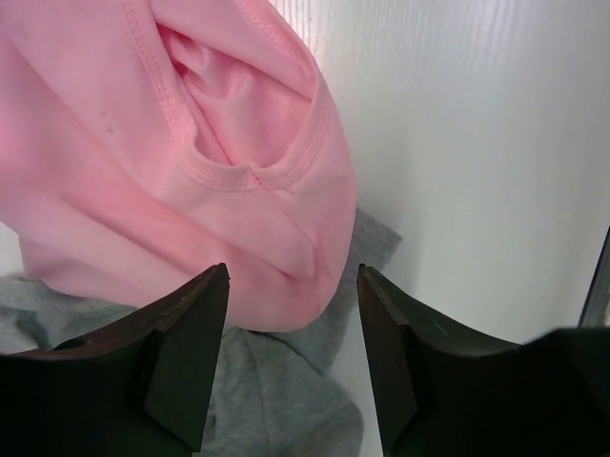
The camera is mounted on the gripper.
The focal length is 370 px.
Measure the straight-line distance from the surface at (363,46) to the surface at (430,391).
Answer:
19.5 cm
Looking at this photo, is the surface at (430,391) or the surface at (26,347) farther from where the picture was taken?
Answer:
the surface at (26,347)
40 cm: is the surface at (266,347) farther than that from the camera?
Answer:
no
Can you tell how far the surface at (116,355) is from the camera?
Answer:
6.6 cm
